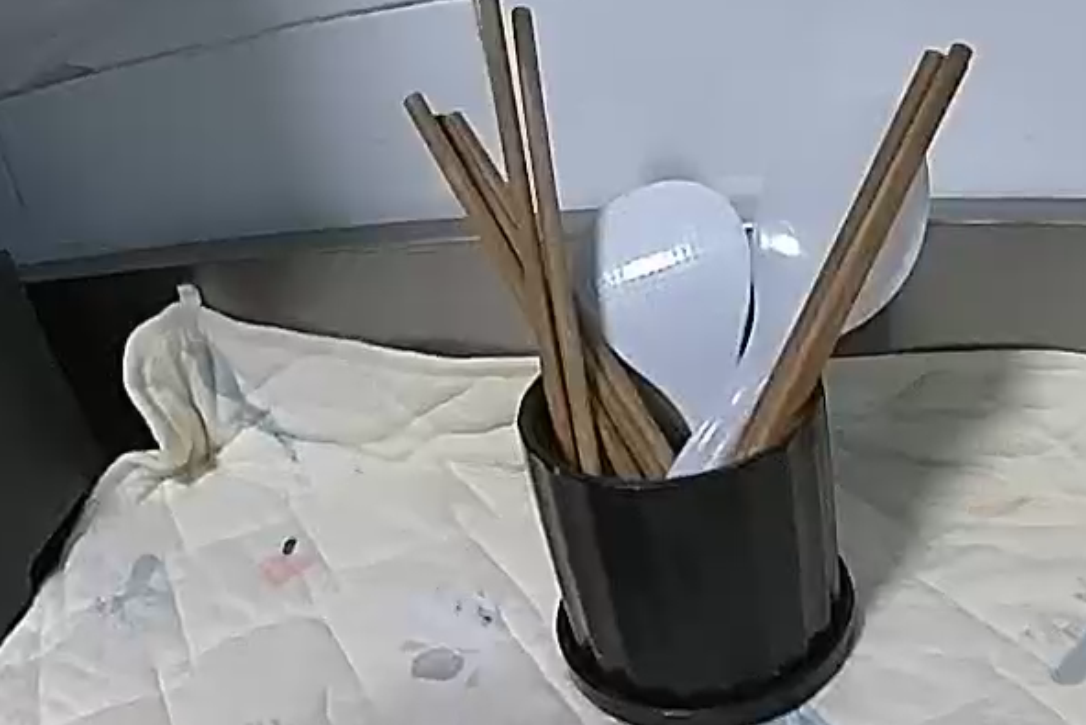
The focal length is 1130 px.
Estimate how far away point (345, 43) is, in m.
0.483
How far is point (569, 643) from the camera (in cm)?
42.1
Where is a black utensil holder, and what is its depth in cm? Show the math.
Location: (705, 597)
Edges: (554, 569), (835, 528)
Apparent size = √((835 − 554)² + (569 − 528)²) = 284 px
Actual size ≈ 9.6 cm
Distance from the camera = focal length × actual size ÷ apparent size = 1130 × 9.6 ÷ 284 = 38.2 cm
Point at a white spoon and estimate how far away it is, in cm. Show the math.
Location: (675, 248)
Edges: (674, 180), (674, 408)
Apparent size = 408 − 180 = 228 px
Actual size ≈ 8.5 cm
Distance from the camera = focal length × actual size ÷ apparent size = 1130 × 8.5 ÷ 228 = 42.1 cm
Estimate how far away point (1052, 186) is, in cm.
45.6
